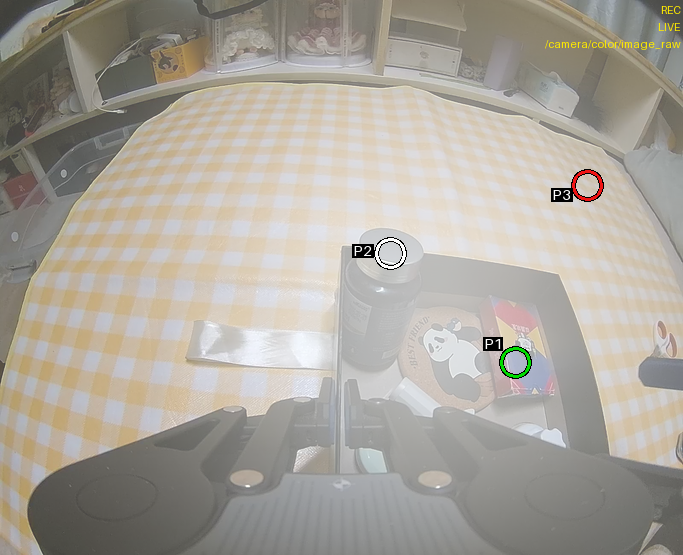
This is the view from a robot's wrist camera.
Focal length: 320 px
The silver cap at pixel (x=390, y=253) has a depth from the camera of 0.19m.
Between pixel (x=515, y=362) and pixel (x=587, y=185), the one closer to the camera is pixel (x=515, y=362).
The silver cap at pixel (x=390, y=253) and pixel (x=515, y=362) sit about 0.14m from each other.
